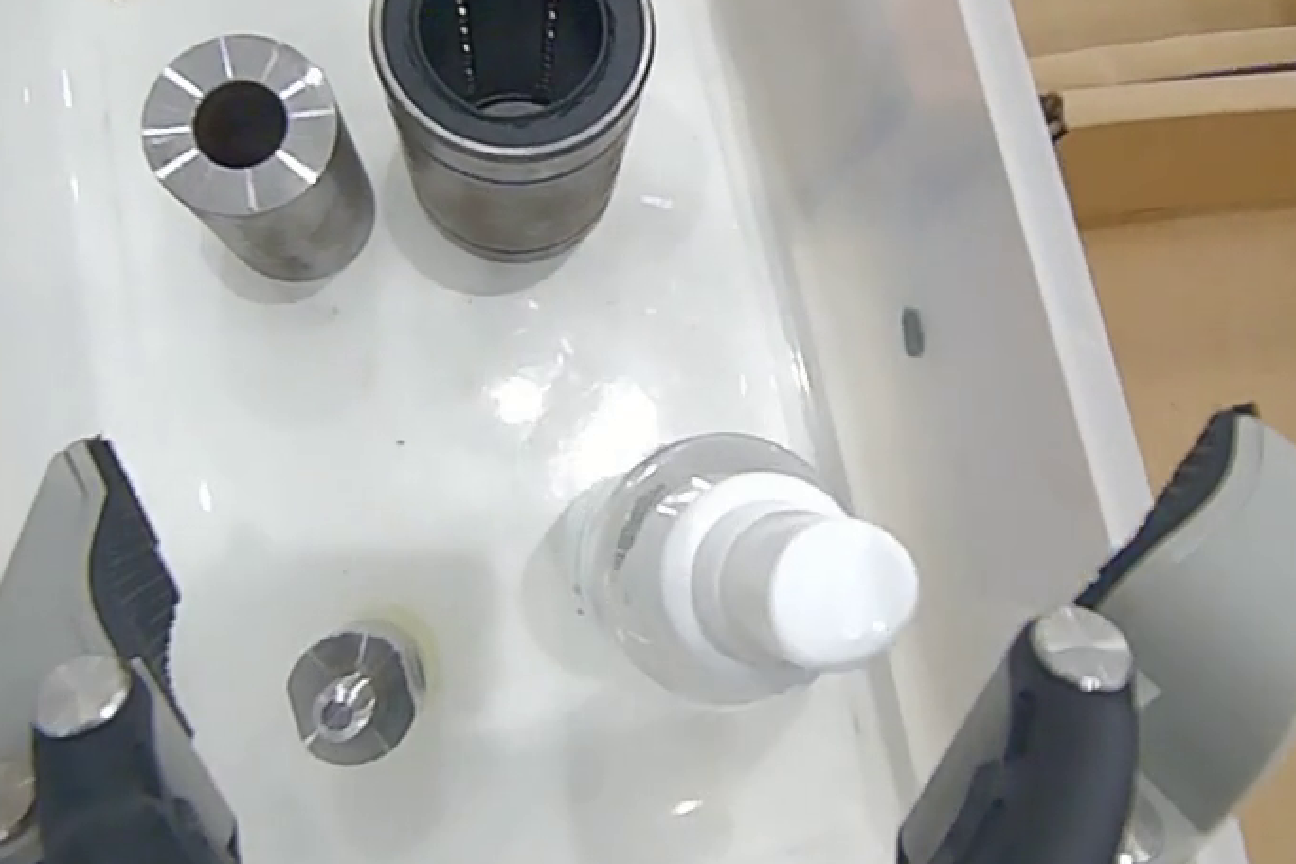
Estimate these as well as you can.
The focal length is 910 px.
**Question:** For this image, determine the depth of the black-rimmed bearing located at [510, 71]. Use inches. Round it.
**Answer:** Roughly 8 inches.

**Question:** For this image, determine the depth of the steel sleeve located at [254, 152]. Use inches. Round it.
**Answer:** Roughly 7 inches.

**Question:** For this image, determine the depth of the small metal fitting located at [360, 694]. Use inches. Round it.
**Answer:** Roughly 6 inches.

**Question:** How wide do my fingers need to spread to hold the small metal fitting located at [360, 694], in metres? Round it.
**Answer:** Best guess: 0.02 metres.

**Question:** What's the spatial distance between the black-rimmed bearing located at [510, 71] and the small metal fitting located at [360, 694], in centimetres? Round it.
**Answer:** About 14 centimetres, straight-line.

